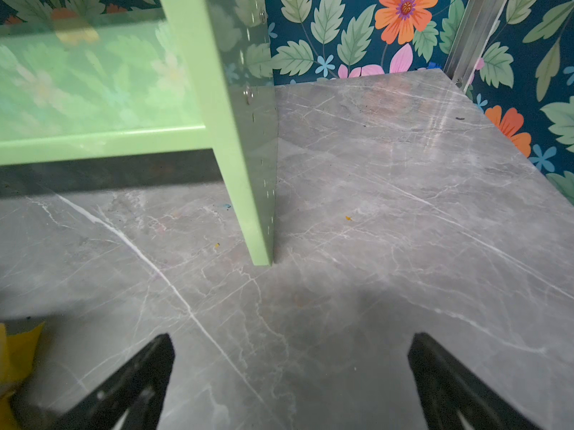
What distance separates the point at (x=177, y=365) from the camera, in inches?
6 inches

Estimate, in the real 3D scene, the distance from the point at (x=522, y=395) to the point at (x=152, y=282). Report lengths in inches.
10 inches

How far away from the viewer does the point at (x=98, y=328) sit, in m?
0.18 meters

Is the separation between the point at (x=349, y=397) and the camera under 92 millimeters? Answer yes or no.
no

